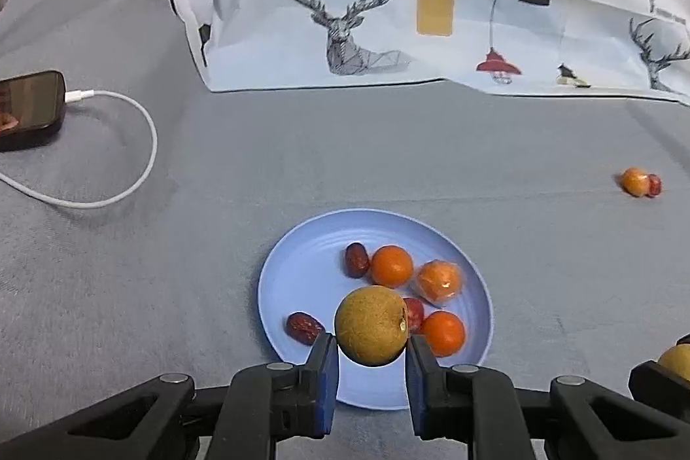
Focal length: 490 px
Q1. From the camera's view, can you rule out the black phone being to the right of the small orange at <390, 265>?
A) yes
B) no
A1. A

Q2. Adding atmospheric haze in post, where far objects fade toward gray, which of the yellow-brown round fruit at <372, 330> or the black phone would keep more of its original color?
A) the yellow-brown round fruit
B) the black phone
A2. A

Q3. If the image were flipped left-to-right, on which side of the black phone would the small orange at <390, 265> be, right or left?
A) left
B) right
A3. A

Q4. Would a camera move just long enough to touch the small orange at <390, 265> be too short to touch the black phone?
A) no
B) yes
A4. A

